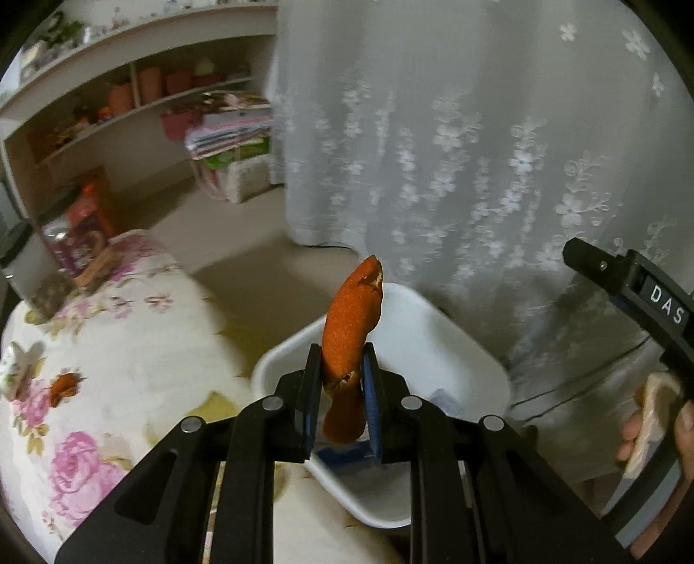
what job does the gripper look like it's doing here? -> It looks like it's dropping a piece of orange peel into the white bin.
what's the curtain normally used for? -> Covering a window or opening
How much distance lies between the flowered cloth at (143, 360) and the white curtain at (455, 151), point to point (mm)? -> My estimate is 481 millimeters.
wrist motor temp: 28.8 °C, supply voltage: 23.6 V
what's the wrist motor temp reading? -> The wrist motor temp is 28.8 °C.
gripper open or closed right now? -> The gripper is closed on an orange piece.
